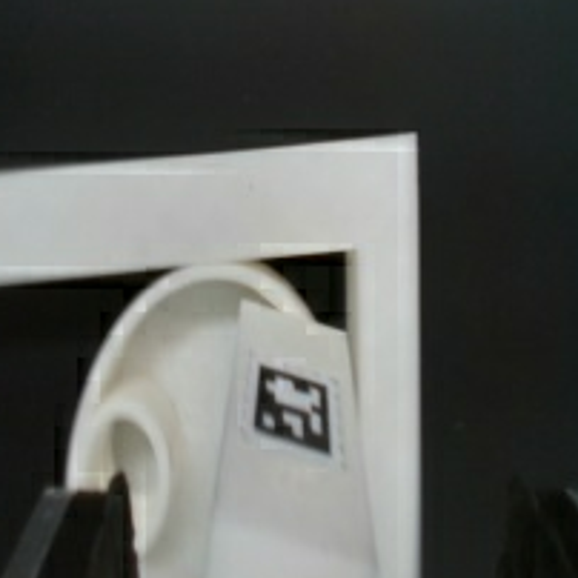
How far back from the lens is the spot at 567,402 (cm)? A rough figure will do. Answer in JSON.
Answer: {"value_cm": 19}
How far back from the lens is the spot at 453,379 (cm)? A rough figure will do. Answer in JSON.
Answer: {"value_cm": 19}
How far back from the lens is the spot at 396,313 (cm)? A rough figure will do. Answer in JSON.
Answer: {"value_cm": 15}
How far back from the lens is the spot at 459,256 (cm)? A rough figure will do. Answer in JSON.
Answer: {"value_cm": 18}
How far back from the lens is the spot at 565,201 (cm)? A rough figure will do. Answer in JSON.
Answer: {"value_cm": 18}
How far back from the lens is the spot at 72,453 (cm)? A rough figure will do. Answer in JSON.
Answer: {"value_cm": 15}
